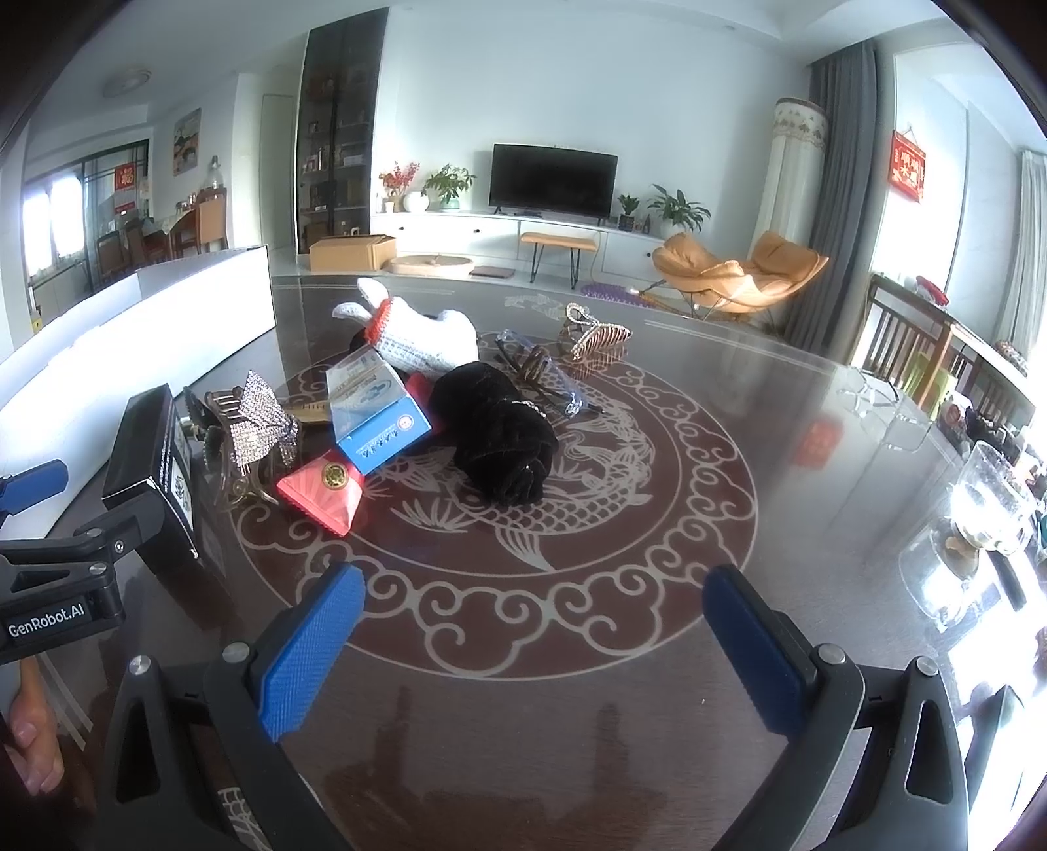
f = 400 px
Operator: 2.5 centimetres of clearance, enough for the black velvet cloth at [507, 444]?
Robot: no
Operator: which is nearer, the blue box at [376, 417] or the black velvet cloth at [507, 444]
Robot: the blue box
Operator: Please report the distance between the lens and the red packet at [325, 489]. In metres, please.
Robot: 0.183 metres
